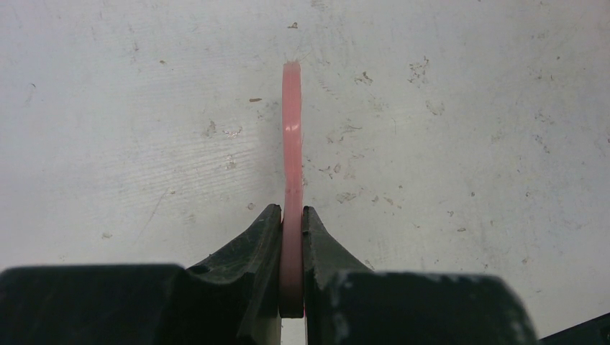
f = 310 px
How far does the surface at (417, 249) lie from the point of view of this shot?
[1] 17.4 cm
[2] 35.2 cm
[2] 35.2 cm

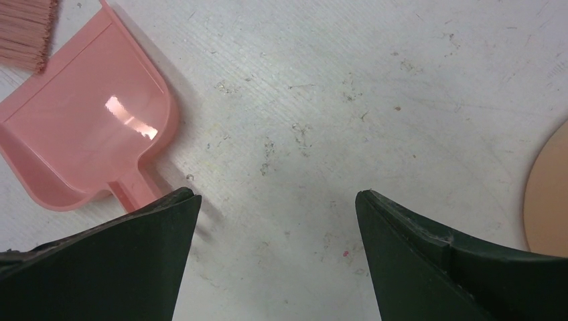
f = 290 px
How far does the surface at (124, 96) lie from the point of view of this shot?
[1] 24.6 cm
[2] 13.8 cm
[1] 24.6 cm

